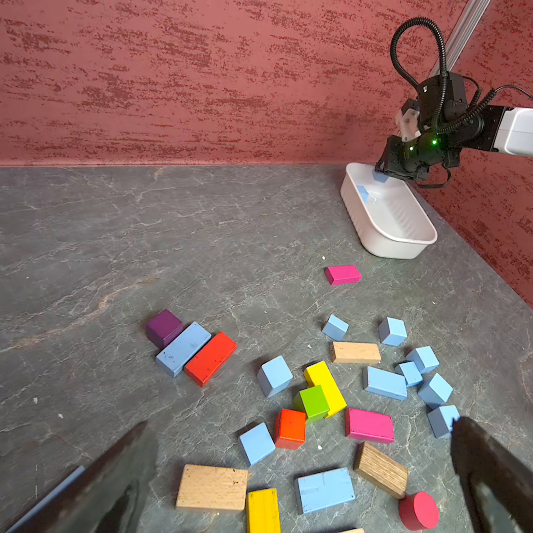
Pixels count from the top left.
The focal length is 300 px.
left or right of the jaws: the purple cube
left
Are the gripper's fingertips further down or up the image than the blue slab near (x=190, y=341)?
down
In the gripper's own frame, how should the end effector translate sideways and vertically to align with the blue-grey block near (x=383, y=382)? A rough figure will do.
right by 11 centimetres / down by 24 centimetres
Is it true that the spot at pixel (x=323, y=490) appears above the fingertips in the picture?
no
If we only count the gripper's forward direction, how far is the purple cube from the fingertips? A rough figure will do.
about 22 centimetres
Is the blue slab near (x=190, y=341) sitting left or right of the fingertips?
left
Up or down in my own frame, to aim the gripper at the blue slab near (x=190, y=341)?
down
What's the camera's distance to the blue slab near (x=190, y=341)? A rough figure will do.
about 37 centimetres
